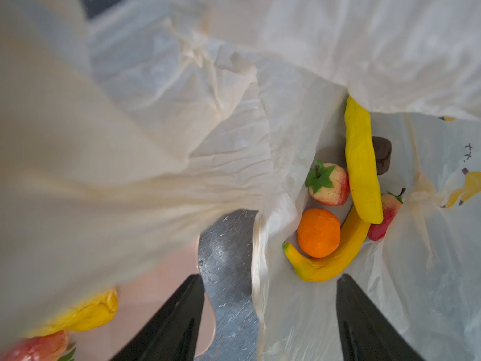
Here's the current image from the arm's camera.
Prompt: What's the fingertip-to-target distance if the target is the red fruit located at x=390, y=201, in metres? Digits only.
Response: 0.290

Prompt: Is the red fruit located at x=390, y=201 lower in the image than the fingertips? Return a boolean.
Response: false

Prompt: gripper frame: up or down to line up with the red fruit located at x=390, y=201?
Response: down

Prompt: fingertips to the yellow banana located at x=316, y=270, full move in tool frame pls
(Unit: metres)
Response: right by 0.066, down by 0.142, forward by 0.123

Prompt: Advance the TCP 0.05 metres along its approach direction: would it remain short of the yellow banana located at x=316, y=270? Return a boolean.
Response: true

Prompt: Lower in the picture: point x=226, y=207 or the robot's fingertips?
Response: the robot's fingertips

